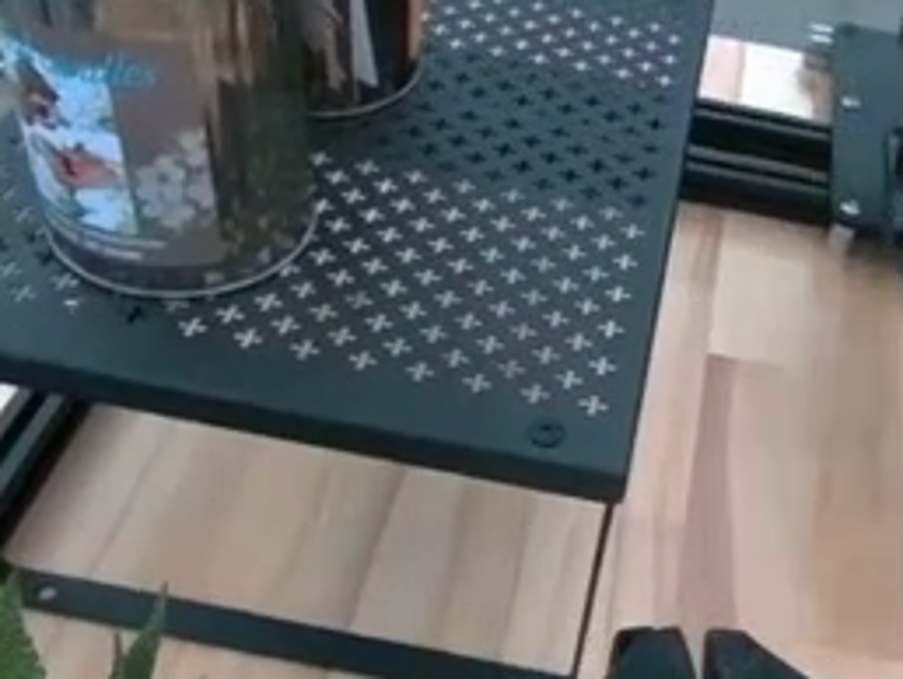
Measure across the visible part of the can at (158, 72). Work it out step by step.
Actual size ≈ 6.8 cm
Opposite edges: (15, 82), (298, 64)
Size in pixels = sqrt((298 - 15)^2 + (82 - 64)^2) = 284 px
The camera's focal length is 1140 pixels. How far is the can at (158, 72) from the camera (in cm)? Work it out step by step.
Distance from the camera = focal length * actual size / size in pixels = 1140 * 6.8 / 284 = 27.3 cm
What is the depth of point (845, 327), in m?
0.56
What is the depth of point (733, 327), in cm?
55.4
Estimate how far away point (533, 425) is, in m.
0.30
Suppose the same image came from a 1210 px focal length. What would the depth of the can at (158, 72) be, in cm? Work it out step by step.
Distance from the camera = focal length * actual size / size in pixels = 1210 * 6.8 / 284 = 29.0 cm
